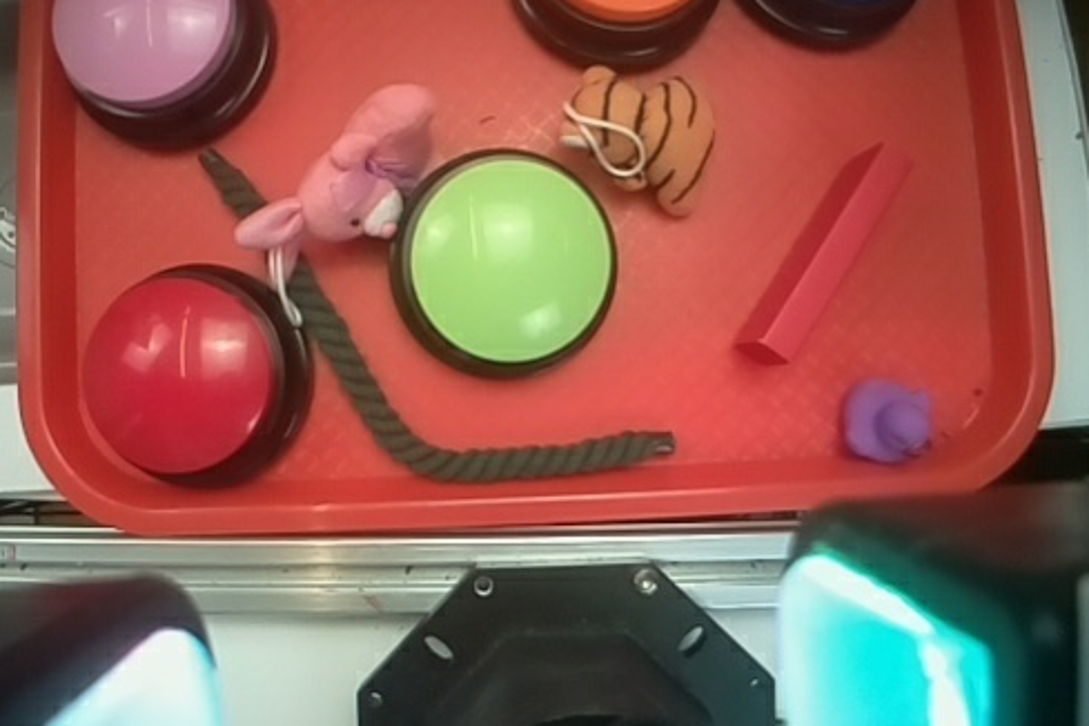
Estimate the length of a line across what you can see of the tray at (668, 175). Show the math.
Actual size ≈ 41.4 cm
Edges: (21, 175), (1036, 175)
Apparent size = 1036 − 21 = 1015 px
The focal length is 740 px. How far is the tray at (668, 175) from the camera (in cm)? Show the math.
Depth = focal length × actual size / apparent size = 740 × 41.4 / 1015 = 30.2 cm
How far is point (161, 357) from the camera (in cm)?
26.3
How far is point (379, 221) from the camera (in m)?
0.27
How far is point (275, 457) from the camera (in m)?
0.29
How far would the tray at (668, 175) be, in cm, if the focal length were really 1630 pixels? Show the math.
Depth = focal length × actual size / apparent size = 1630 × 41.4 / 1015 = 66.5 cm
